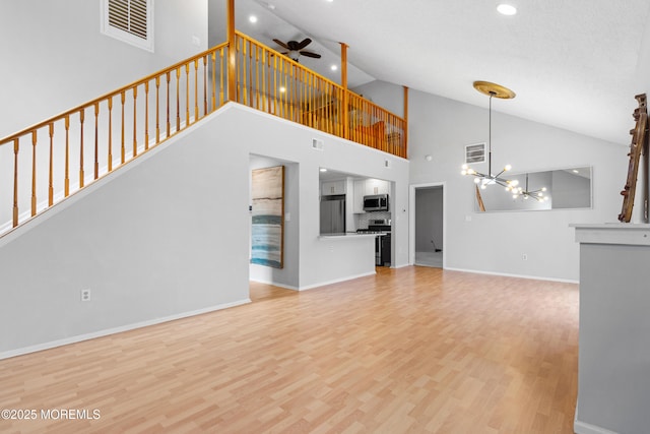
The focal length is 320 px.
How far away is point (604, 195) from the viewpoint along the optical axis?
553 centimetres

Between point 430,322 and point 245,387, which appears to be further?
point 430,322

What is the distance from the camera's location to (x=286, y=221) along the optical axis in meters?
5.28

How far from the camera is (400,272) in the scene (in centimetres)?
689

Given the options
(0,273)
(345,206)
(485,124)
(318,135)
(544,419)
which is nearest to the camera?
(544,419)

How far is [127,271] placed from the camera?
3.28m

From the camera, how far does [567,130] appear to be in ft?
19.4

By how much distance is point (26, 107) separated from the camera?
12.4 ft

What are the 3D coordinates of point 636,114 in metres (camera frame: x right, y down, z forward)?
(2.33, -0.77, 2.38)

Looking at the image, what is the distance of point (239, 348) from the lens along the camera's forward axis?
2.83 metres

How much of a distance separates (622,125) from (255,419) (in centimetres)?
547

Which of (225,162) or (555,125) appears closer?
(225,162)

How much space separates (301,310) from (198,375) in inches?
71.2

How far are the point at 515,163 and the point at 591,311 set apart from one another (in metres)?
5.63

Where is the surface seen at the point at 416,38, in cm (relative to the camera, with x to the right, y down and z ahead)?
(111, -216, 382)

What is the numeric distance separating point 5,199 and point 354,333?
4.19 m

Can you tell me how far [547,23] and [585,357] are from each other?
235cm

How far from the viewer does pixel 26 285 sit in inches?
107

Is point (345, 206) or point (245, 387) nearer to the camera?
point (245, 387)

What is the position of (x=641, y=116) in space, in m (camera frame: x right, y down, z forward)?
(2.25, -0.71, 2.25)

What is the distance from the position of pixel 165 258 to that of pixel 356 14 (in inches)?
150

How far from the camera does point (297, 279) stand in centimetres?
516

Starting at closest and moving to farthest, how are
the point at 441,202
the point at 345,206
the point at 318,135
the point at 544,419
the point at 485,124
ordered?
the point at 544,419, the point at 318,135, the point at 485,124, the point at 345,206, the point at 441,202
